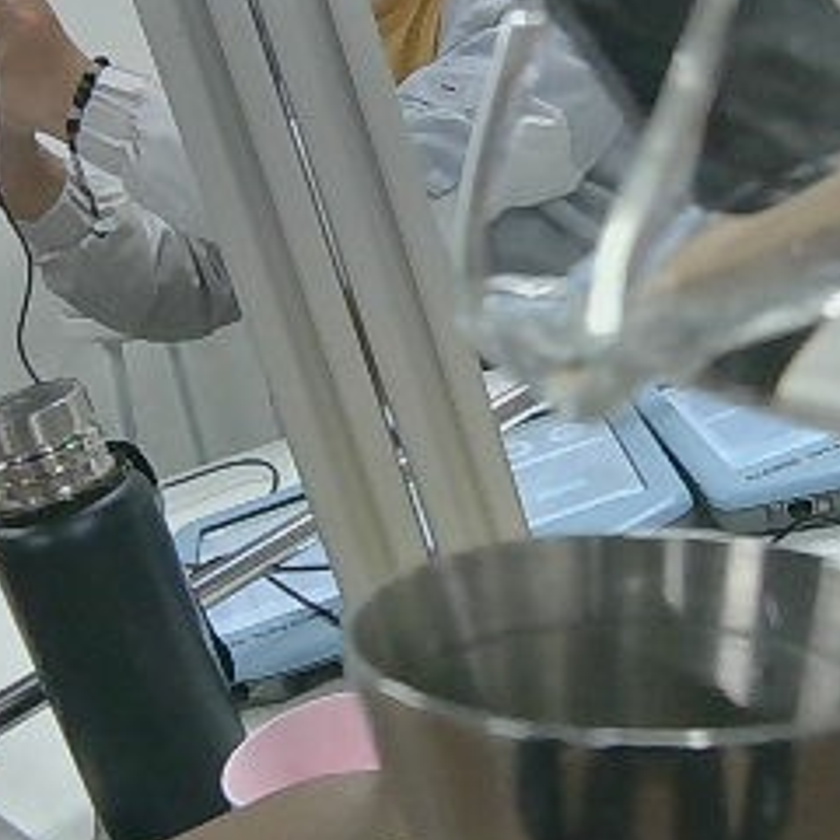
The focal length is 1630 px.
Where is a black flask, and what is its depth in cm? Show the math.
Position in the image: (78, 540)
Edge pixels: (27, 641), (183, 578)
Size in pixels = sqrt((183 - 27)^2 + (641 - 578)^2) = 168 px
Physical size ≈ 6.6 cm
Depth = focal length * physical size / size in pixels = 1630 * 6.6 / 168 = 64.0 cm
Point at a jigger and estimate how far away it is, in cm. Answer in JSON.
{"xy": [645, 736], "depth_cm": 10.6}
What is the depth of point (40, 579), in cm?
64.3
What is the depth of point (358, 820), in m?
0.518
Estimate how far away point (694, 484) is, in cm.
87.7
